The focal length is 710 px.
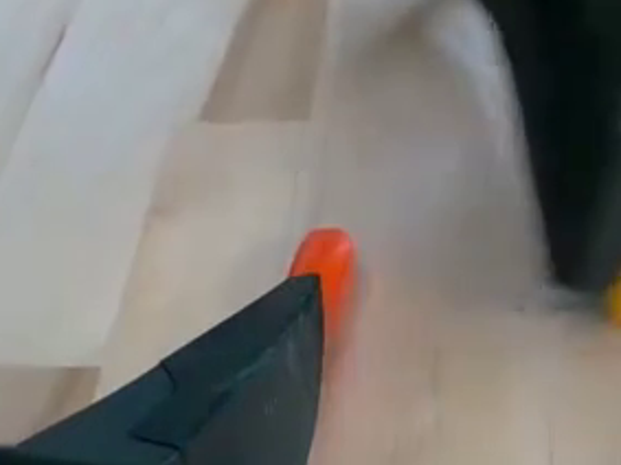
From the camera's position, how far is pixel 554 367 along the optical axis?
14.4 cm

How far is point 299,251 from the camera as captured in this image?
0.541ft

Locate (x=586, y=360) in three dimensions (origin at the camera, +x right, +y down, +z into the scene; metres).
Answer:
(0.058, 0.027, 0.143)

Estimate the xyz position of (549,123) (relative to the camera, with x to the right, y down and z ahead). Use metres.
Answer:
(0.047, -0.021, 0.133)

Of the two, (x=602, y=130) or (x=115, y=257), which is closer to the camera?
(x=602, y=130)

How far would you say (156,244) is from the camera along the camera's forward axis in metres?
0.181

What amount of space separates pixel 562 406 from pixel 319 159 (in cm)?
8.6

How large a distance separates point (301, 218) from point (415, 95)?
4.8cm

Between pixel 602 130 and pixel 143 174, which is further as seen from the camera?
pixel 143 174

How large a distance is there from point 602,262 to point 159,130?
4.91 inches

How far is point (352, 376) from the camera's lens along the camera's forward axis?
153 mm

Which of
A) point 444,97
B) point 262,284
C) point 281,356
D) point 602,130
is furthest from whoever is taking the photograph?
point 444,97

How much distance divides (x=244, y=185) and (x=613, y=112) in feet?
0.321

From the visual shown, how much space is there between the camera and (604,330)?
14.6cm

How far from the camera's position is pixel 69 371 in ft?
0.547

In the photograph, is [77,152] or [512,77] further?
[77,152]

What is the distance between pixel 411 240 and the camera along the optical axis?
168 mm

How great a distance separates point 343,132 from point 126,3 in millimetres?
95

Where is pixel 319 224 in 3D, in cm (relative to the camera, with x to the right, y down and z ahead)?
(0.3, -0.2, 17.5)

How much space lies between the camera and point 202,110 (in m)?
0.203

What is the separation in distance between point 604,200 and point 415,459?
0.204 ft

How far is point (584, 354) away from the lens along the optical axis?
0.144 metres

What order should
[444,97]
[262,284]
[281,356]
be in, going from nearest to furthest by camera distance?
[281,356]
[262,284]
[444,97]
